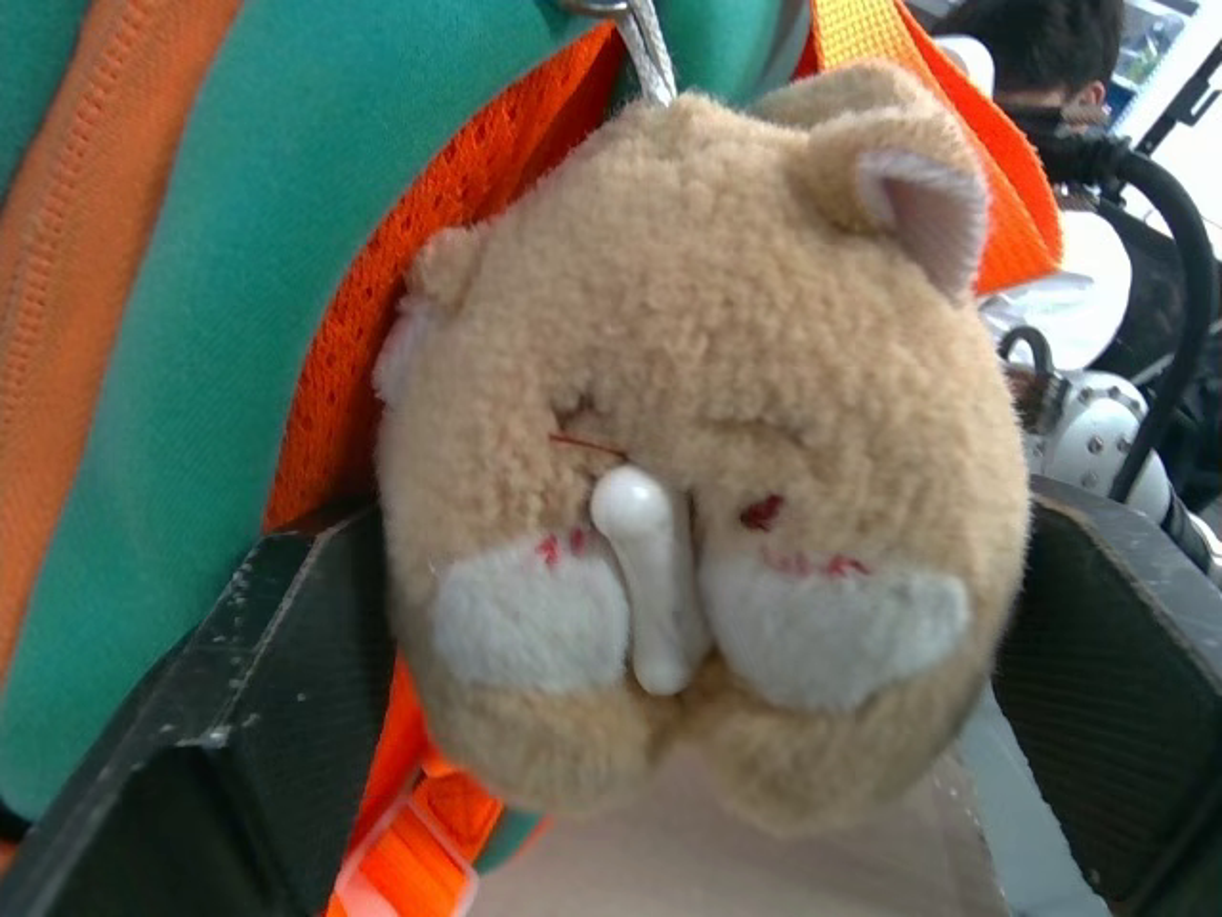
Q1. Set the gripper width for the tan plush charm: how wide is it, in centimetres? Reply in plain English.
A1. The real width of the tan plush charm is roughly 6.1 cm.

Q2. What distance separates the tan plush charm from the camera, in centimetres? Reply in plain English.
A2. The depth of the tan plush charm is 6.8 cm.

